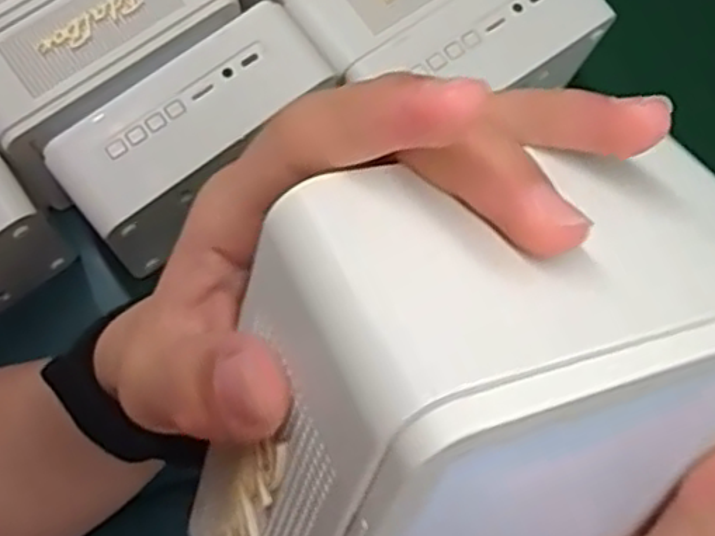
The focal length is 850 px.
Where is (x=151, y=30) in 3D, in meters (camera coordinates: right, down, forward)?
(-0.102, -0.118, 0.405)

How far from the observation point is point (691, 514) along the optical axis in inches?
7.97

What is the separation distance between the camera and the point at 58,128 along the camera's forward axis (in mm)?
396

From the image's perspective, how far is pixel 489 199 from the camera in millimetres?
146

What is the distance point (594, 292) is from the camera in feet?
0.48

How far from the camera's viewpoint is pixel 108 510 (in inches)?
14.47

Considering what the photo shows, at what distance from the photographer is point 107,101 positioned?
1.303 ft

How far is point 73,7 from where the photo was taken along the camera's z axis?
1.329ft

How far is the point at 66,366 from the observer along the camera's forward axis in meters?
0.28

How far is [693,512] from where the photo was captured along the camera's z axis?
0.663ft

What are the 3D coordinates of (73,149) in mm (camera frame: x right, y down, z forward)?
(-133, -56, 388)
